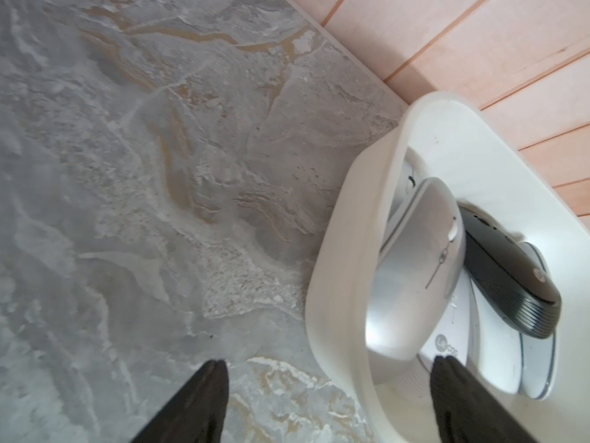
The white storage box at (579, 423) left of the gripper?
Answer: no
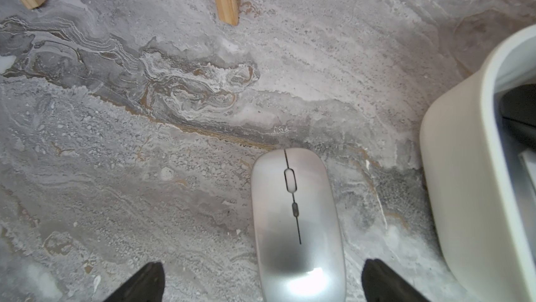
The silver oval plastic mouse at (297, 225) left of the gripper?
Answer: no
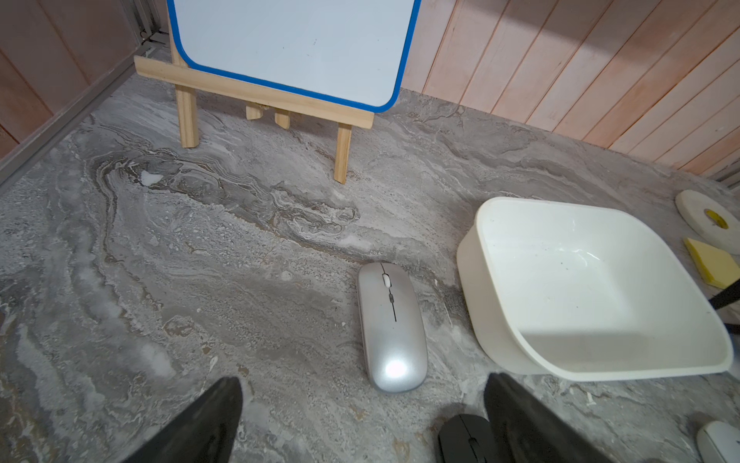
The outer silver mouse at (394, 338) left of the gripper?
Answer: no
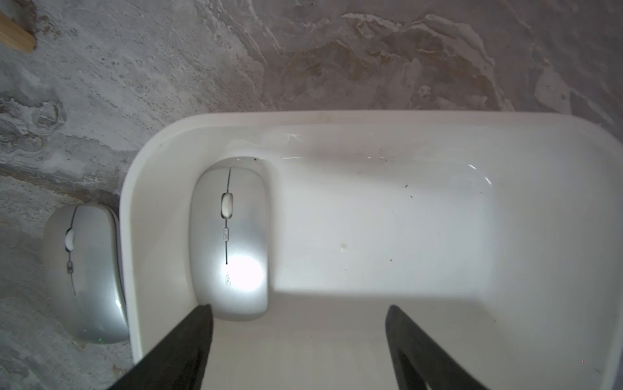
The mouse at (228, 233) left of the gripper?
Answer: yes
